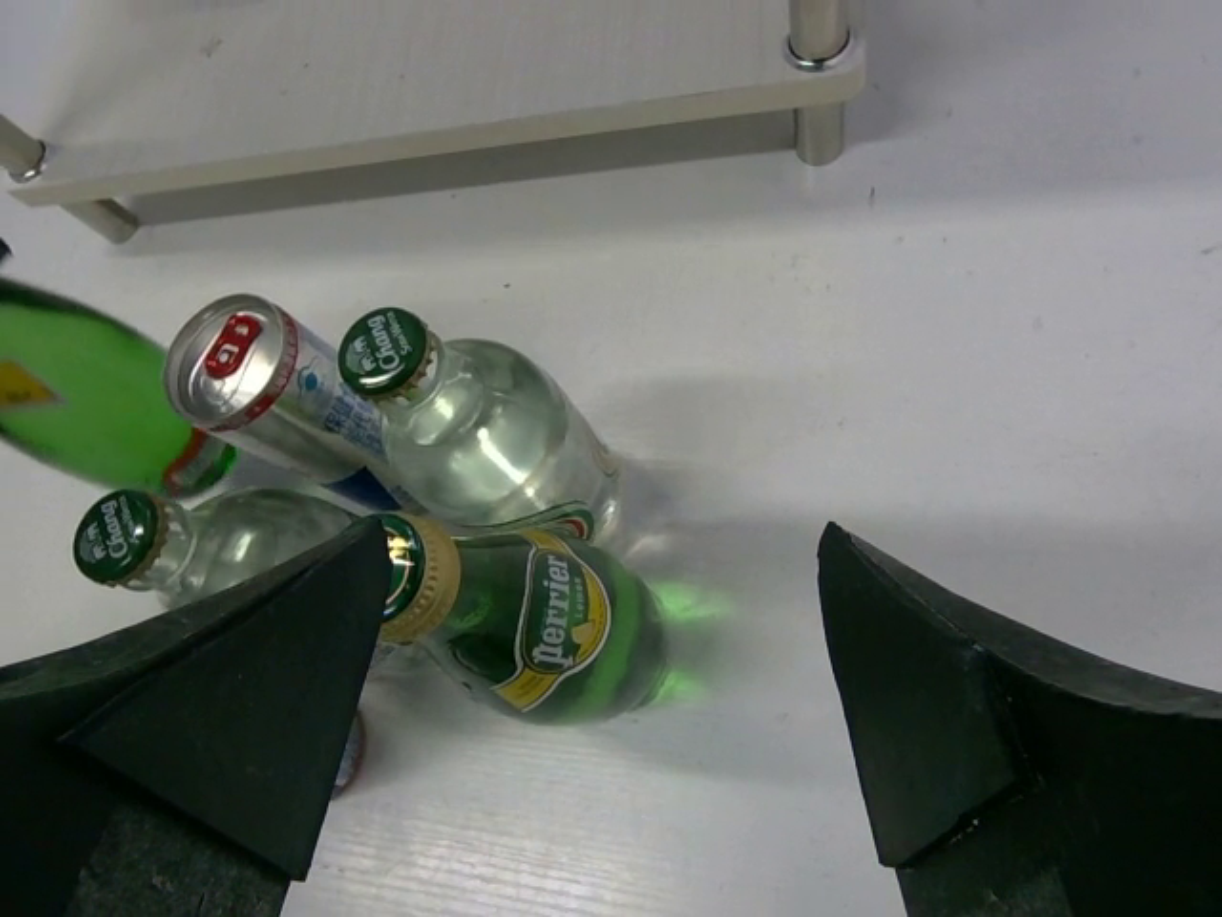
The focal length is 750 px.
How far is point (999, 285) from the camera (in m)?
0.34
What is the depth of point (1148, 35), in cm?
36.7
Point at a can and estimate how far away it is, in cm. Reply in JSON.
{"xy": [252, 377], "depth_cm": 26.2}
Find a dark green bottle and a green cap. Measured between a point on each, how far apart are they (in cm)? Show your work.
Dark green bottle: pixel (531, 616), depth ≈ 20.5 cm
Green cap: pixel (384, 352), depth ≈ 20.4 cm
Gap across the image ≈ 8.2 cm
Depth gap = 20.5 − 20.4 = 0.1 cm
Straight-line distance = √(gap across the image² + depth gap²) = √(8.2² + 0.1²) = 8.2 cm
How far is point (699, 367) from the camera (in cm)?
36.7
